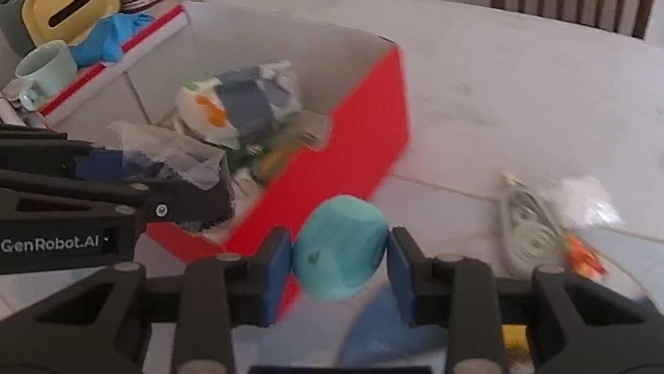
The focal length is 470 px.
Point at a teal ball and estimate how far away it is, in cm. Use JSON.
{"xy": [339, 248], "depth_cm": 13.4}
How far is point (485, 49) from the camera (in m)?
0.521
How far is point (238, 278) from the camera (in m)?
0.096
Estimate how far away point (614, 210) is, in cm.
31.9
